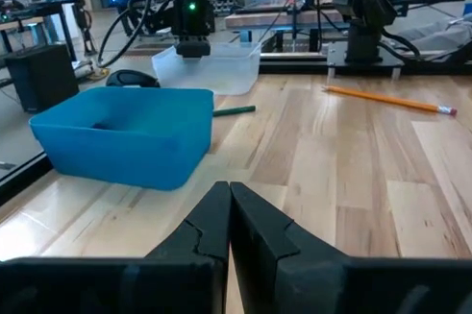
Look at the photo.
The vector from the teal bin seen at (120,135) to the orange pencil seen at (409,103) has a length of 396 mm.
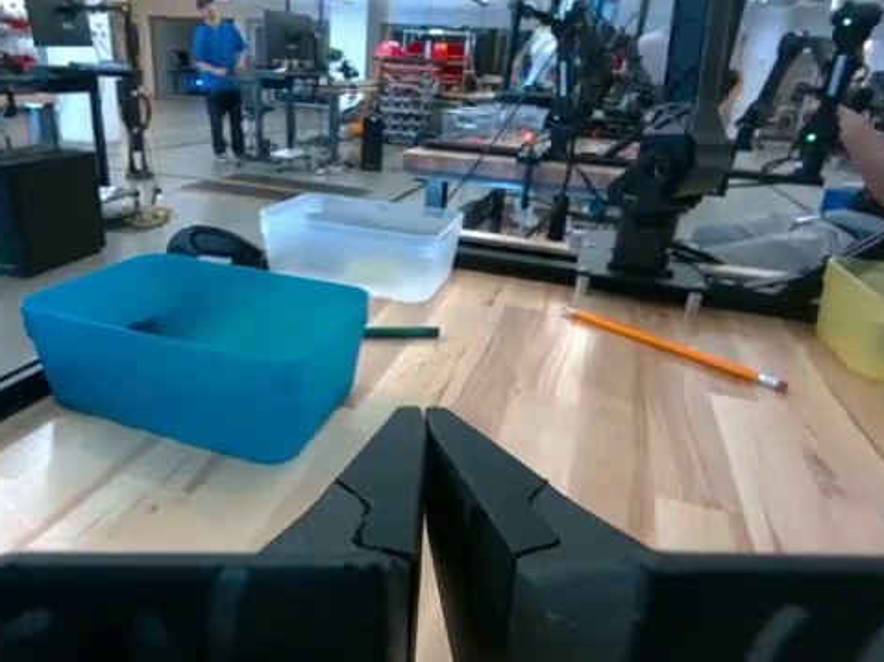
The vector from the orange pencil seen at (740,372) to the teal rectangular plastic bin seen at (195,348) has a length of 402 mm.
